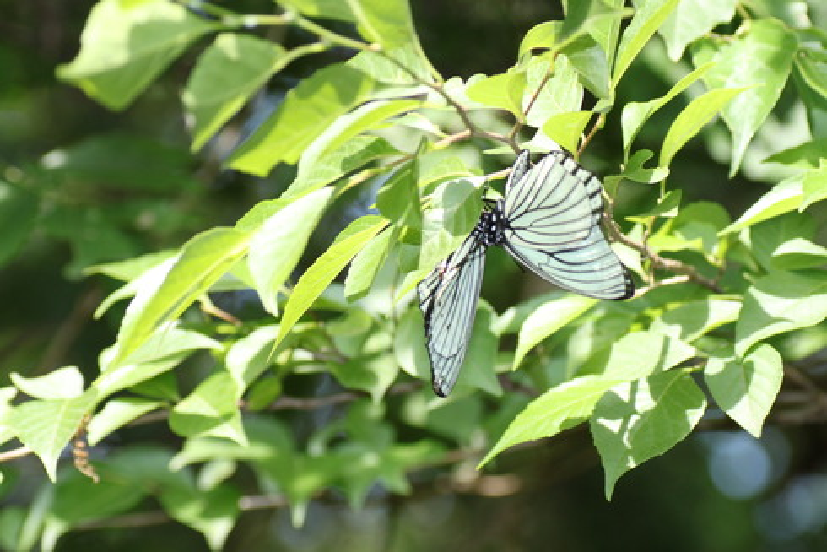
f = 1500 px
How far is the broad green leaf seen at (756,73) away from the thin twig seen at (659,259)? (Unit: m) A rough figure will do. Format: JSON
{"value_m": 0.06}
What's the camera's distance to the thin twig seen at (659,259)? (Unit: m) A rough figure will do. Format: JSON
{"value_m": 0.38}
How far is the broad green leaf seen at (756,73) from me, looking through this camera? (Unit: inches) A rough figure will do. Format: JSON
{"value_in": 16}
